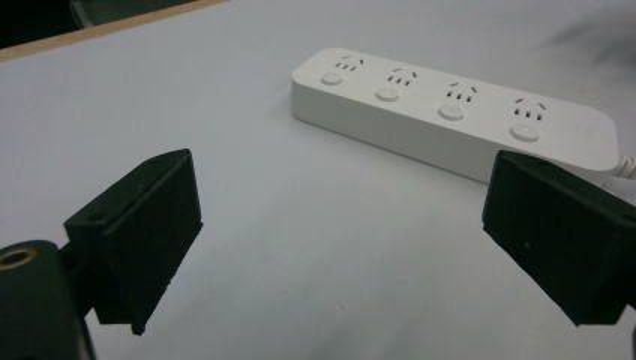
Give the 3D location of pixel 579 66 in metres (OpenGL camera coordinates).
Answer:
(0.253, 0.110, -0.313)

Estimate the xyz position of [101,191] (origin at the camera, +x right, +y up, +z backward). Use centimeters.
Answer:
(-13.4, -0.7, -20.0)

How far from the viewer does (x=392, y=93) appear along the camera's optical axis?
0.704ft

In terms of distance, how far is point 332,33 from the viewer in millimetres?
376

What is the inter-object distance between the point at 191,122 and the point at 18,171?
0.114m

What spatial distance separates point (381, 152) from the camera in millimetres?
224

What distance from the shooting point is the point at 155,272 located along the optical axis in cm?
7.2

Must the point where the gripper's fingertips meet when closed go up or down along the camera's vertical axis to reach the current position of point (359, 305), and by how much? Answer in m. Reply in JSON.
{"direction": "down", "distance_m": 0.055}

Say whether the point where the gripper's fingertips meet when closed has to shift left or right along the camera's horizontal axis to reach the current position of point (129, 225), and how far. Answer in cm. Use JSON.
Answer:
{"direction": "left", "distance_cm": 4.7}

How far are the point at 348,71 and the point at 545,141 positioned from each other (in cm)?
13.4

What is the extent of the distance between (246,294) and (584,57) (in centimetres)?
39.2

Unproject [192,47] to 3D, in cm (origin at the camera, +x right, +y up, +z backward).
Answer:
(-13.7, 14.6, -35.5)

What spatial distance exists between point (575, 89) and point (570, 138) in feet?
0.461

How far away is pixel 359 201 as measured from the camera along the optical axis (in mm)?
192

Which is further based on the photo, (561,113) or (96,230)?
(561,113)

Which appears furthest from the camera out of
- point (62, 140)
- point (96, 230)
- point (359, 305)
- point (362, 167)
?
point (62, 140)

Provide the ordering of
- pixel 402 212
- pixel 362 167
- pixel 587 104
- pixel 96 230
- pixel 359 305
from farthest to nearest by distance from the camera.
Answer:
pixel 587 104 > pixel 362 167 > pixel 402 212 > pixel 359 305 > pixel 96 230

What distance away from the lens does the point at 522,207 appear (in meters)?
0.081

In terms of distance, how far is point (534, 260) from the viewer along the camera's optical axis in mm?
78

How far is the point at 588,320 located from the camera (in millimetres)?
67

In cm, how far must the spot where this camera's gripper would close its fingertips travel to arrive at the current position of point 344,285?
6.5

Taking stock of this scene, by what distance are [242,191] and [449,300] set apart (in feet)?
0.419

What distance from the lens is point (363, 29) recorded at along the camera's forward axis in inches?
15.19

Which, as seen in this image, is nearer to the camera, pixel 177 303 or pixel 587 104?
pixel 177 303

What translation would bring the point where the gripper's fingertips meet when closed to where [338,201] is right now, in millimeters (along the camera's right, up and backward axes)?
(2, -11, -81)

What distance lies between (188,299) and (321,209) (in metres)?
0.083

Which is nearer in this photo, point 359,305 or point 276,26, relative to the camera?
point 359,305
